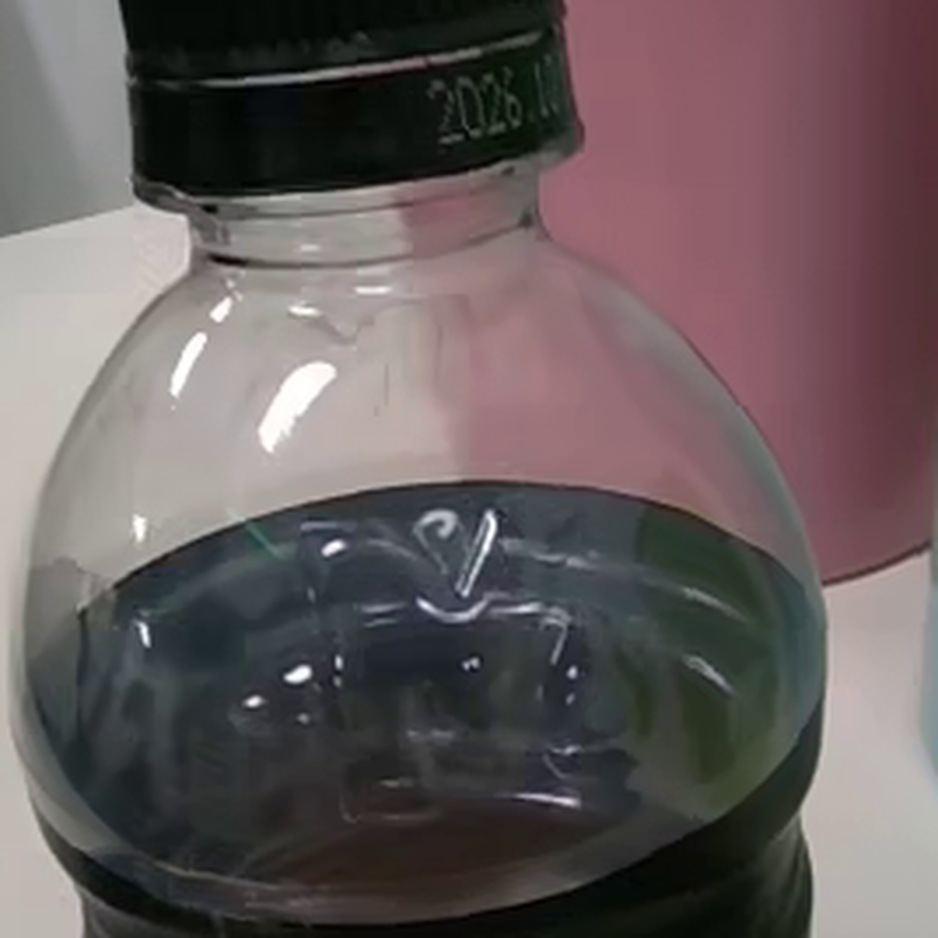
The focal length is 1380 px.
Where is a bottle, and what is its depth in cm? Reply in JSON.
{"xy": [421, 726], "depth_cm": 9.3}
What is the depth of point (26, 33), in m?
1.241
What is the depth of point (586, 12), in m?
0.291
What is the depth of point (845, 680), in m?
0.321
